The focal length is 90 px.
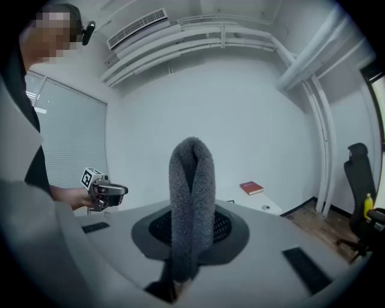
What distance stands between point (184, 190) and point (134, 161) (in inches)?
58.56

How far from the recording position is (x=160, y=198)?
1.188 m

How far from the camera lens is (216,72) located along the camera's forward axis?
1091 mm

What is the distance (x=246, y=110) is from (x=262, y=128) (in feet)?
1.055

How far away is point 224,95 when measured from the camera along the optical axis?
3.520ft

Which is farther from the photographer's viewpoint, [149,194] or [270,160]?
[149,194]

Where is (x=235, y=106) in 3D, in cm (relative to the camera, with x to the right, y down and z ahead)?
(55.9, -59.9, 104.8)

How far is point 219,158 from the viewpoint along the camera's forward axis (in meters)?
1.080

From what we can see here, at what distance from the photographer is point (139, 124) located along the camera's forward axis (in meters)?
1.271

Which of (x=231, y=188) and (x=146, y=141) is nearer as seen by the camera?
(x=231, y=188)

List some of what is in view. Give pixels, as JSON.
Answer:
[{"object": "cloth", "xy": [191, 198]}]

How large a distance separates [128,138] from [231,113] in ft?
5.203

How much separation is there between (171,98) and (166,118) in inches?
12.90

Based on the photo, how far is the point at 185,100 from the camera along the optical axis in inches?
45.67

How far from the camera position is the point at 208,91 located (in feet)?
3.634

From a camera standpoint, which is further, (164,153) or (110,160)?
(110,160)

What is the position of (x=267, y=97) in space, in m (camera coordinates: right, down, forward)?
(1.074, -0.799, 0.963)

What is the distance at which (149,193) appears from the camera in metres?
1.214
